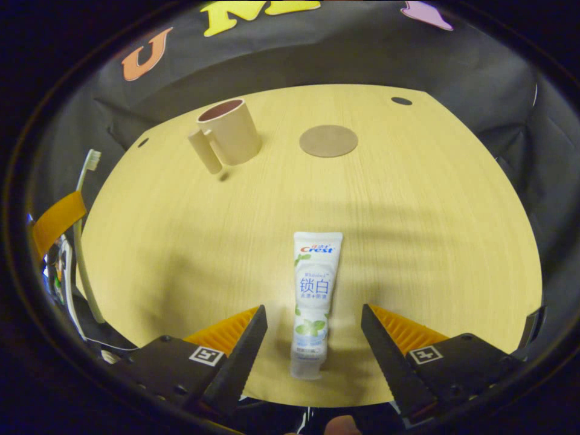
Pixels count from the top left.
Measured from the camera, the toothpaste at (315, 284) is 14.9 cm away.
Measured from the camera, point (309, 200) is 23.2 cm away.
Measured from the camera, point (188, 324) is 17.6 cm away.
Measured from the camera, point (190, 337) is 8.4 cm away.
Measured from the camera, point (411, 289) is 15.1 cm away.
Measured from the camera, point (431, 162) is 22.7 cm away.
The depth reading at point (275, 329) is 16.1 cm.
